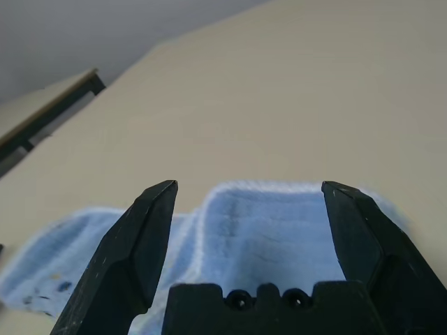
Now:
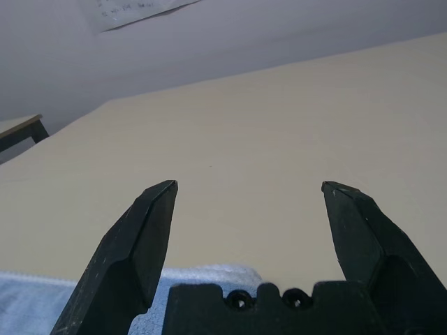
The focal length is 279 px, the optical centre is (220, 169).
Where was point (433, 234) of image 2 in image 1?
out of view
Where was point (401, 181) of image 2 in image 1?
out of view
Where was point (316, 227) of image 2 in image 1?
[429, 147]
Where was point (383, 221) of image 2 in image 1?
on the gripper
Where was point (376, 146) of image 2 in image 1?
out of view
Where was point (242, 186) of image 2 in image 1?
[322, 111]
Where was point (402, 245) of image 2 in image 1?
on the gripper
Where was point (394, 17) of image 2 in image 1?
out of view
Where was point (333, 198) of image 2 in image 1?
on the gripper
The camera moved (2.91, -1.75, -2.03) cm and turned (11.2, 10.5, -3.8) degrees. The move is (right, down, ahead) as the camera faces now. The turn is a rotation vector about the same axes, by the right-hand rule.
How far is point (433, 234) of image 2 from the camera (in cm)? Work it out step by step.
Same point in image 1: out of view, so can't triangulate
Depth by eye ≈ 21.5 cm
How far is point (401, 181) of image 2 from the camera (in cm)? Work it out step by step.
Same point in image 1: out of view, so can't triangulate
Depth by eye ≈ 27.9 cm
